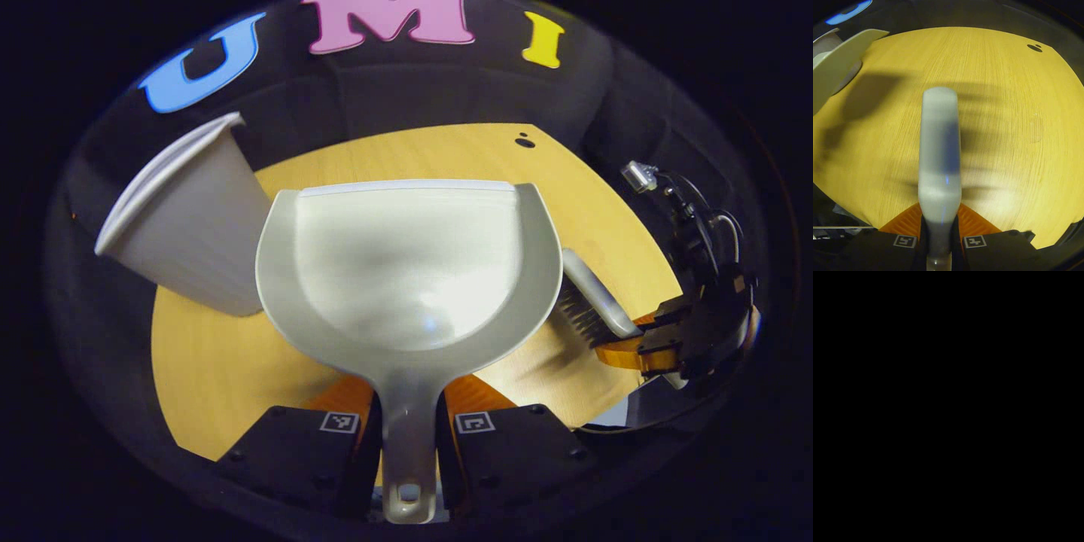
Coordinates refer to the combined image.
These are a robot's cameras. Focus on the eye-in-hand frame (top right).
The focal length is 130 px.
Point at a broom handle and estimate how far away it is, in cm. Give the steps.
Location: (939, 161)
Endpoints: (918, 189), (961, 189)
Apparent size = 961 − 918 = 43 px
True size ≈ 3.5 cm
Depth = focal length × true size / apparent size = 130 × 3.5 / 43 = 10.6 cm
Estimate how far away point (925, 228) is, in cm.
9.1
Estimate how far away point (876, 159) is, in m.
0.211
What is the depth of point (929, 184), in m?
0.100
